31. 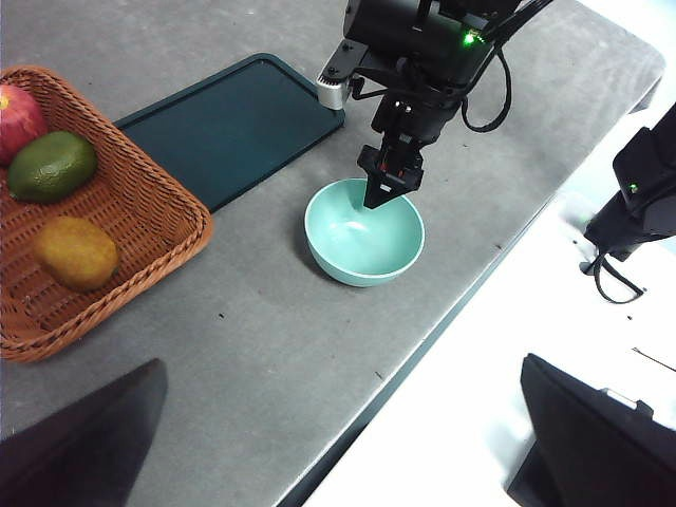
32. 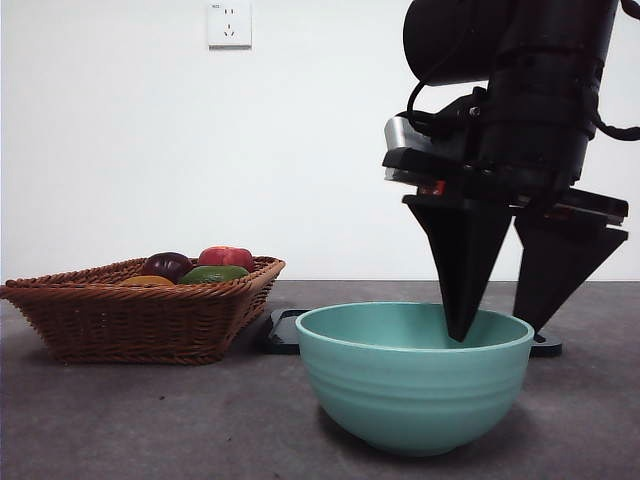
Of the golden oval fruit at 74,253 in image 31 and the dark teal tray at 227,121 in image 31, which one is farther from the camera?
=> the dark teal tray
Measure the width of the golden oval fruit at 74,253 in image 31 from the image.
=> Somewhere near 69 mm.
